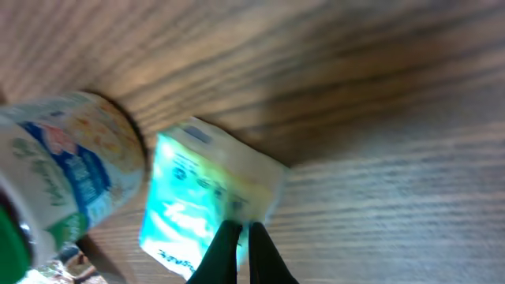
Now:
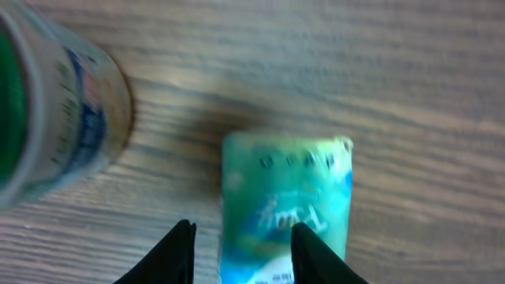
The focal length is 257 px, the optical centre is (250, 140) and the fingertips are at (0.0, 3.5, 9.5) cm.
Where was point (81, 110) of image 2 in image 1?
[54, 161]
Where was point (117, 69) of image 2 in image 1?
[98, 101]
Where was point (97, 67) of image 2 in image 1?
[65, 116]
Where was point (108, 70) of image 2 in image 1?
[82, 110]
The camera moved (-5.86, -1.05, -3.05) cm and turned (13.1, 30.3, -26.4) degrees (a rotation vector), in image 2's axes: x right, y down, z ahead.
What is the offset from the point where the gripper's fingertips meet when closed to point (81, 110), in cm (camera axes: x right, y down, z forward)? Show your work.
Match in image 1: (54, 161)
Lens distortion: small
Without the rotation = (54, 161) rotated by (-13.1, -30.3, 26.4) degrees = (-356, 34)
Disparity in x = -356 - 81 = -437 px
Pixels from centre = -356 - 250 = -606 px
Depth = (focal length * move right - pixels from centre * move ahead) / disparity = (257 * (-5.86) - (-606) * (-3.05)) / (-437) = (-1506.02 - 1848.3) / (-437) = -3354.32 / (-437) = 7.7 cm
Right of the camera = (x - centre x) * depth / focal length = (81 - 250) * 7.7 / 257 = -5.1 cm
Down from the camera = (y - centre y) * depth / focal length = (110 - 140) * 7.7 / 257 = -0.9 cm
From the fingertips = (right, down, depth) - fingertips = (-5.1, -0.9, 7.7) - (0.0, 3.5, 9.5) = (-5.1, -4.4, -1.8) cm
Would closing now pinch that exact spot? no
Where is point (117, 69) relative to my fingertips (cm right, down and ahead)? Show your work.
Match in image 1: (98, 101)
Lens distortion: small
Without the rotation = (98, 101) rotated by (-13.1, -30.3, 26.4) degrees = (-126, 9)
Disparity in x = -126 - 117 = -243 px
Pixels from centre = -126 - 250 = -376 px
Depth = (focal length * move right - pixels from centre * move ahead) / disparity = (257 * (-5.86) - (-376) * (-3.05)) / (-243) = (-1506.02 - 1146.8) / (-243) = -2652.82 / (-243) = 10.9 cm
Right of the camera = (x - centre x) * depth / focal length = (117 - 250) * 10.9 / 257 = -5.6 cm
Down from the camera = (y - centre y) * depth / focal length = (69 - 140) * 10.9 / 257 = -3.0 cm
From the fingertips = (right, down, depth) - fingertips = (-5.6, -3.0, 10.9) - (0.0, 3.5, 9.5) = (-5.6, -6.5, 1.4) cm
Would closing now pinch that exact spot? no
